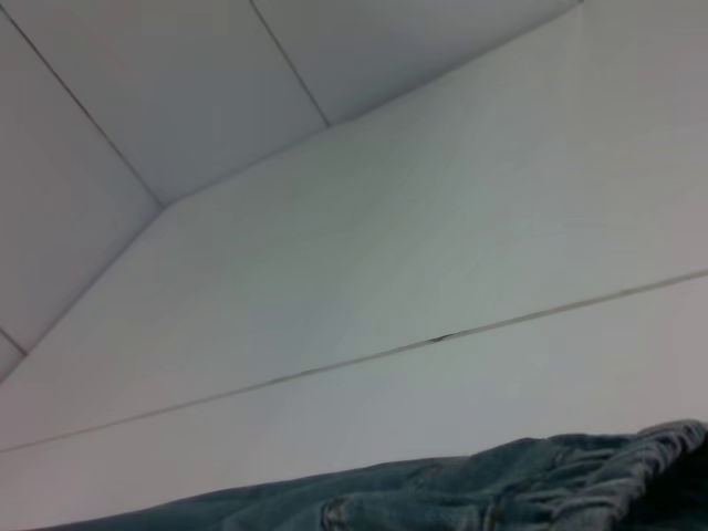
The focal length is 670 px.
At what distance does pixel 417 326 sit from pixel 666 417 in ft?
0.639

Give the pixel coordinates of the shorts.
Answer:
[497,498]

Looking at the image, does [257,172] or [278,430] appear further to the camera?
[257,172]

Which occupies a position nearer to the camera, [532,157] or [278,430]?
[278,430]

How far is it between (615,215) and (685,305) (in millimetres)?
112

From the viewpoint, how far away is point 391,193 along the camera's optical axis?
694mm

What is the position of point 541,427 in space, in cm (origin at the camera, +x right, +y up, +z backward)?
(8.7, -7.7, -32.5)

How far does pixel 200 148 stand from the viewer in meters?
1.102

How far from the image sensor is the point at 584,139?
21.62 inches

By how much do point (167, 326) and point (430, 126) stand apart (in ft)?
1.243

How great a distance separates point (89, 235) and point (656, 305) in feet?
3.078

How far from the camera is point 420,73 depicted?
91.4cm

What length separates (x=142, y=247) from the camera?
1.110m

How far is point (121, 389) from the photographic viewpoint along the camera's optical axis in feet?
2.189

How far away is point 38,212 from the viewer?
1.012 meters

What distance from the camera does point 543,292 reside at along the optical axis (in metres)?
0.414

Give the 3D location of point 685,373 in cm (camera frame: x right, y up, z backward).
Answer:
(14.7, -4.8, -30.6)

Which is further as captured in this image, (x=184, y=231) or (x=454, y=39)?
(x=184, y=231)
